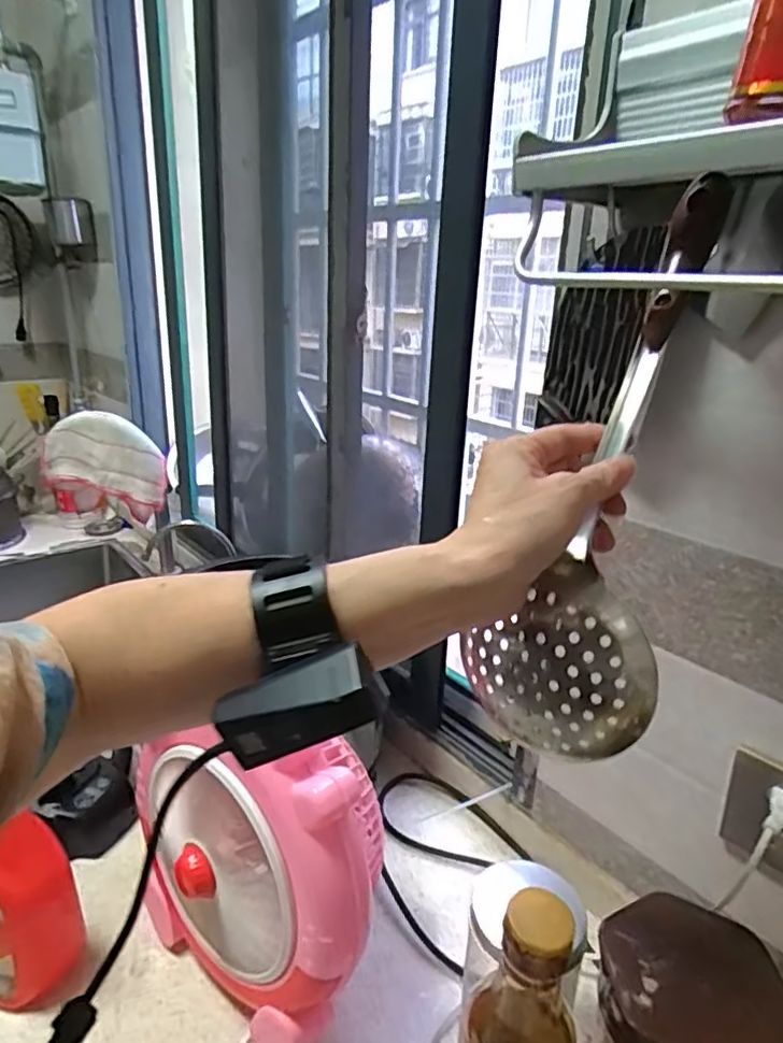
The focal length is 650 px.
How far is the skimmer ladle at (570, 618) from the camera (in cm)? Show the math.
Edge pixels: (691, 183), (606, 760)
Physical size ≈ 32.9 cm
Size in the image = √((691 − 606)² + (760 − 183)²) = 583 px
Depth = focal length × physical size ÷ size in the image = 650 × 32.9 ÷ 583 = 36.7 cm
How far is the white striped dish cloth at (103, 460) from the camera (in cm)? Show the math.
Edge pixels: (40, 467), (166, 467)
Physical size ≈ 20.9 cm
Size in the image = 166 − 40 = 126 px
Depth = focal length × physical size ÷ size in the image = 650 × 20.9 ÷ 126 = 107.8 cm
